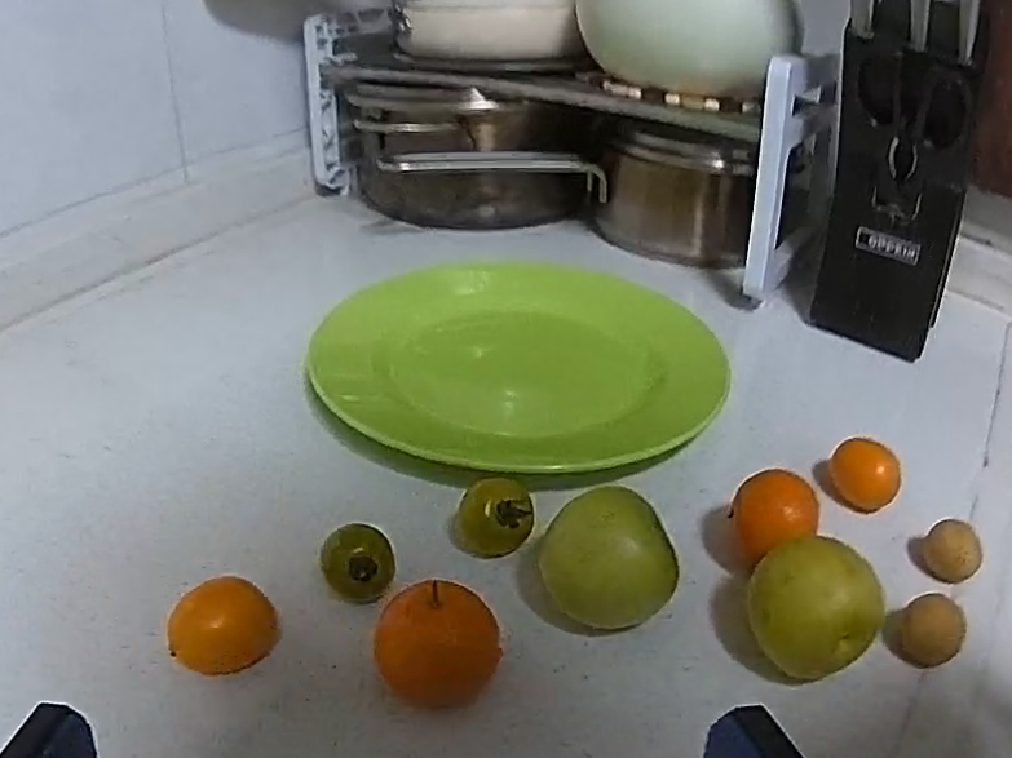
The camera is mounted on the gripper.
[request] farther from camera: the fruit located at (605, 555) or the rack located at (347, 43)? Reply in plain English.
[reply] the rack
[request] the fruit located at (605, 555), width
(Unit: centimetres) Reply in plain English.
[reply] The fruit located at (605, 555): about 4.5 centimetres.
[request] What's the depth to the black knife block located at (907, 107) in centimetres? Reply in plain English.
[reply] Looks like 34.1 centimetres.
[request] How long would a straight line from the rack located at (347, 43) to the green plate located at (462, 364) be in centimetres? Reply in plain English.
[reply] roughly 37.0 centimetres
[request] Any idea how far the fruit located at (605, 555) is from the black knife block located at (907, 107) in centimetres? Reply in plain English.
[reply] Best guess: 33.3 centimetres.
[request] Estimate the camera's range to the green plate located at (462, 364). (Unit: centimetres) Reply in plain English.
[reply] 42.2 centimetres from the camera.
